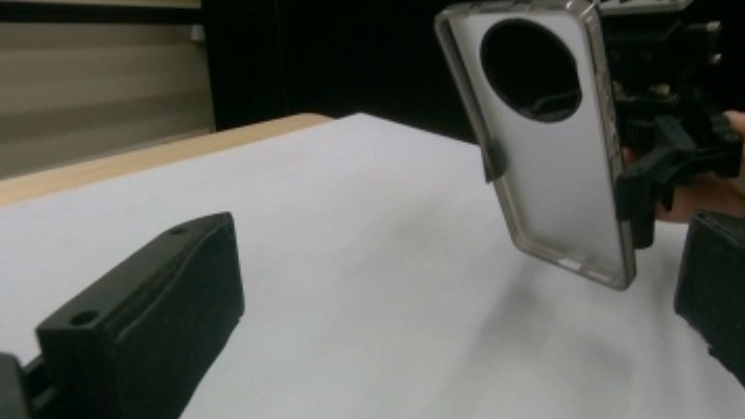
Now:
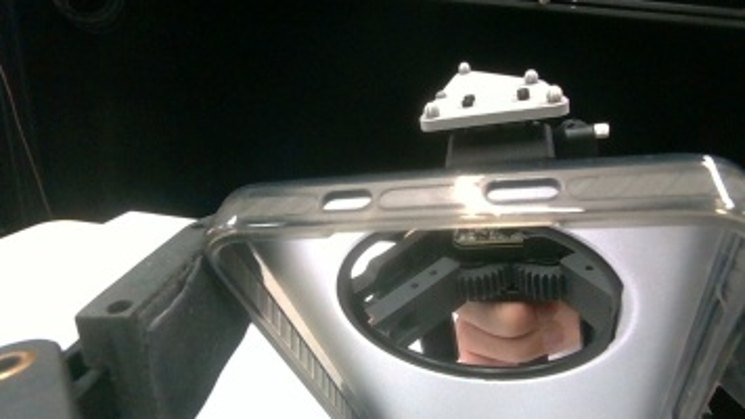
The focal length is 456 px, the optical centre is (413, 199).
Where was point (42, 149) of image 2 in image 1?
[292, 70]
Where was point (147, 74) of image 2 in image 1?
[374, 13]
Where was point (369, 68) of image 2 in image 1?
hidden
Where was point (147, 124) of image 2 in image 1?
[367, 57]
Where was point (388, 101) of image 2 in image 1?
hidden
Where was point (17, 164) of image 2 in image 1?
[275, 80]
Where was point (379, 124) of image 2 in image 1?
hidden
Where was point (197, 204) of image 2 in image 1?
hidden
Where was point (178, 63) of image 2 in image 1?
[400, 5]
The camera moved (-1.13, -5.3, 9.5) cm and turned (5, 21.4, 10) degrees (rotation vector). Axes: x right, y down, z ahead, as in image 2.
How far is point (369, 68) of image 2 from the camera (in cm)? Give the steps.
Same point in image 1: hidden, so can't triangulate
Depth ≈ 122.1 cm
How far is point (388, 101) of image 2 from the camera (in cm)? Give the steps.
Same point in image 1: hidden, so can't triangulate
Depth ≈ 124.5 cm
